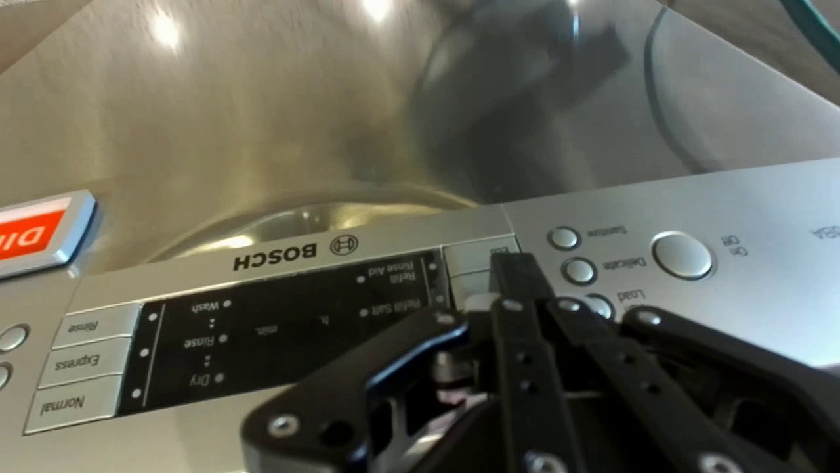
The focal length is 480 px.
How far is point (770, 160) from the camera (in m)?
0.24
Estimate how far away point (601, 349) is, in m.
0.10
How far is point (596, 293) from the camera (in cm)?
17.5
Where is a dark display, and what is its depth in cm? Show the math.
Location: (246, 336)
Edges: (128, 360), (447, 297)
Apparent size = √((447 - 128)² + (360 - 297)²) = 325 px
True size ≈ 11.7 cm
Distance from the camera = focal length × true size / apparent size = 480 × 11.7 / 325 = 17.3 cm
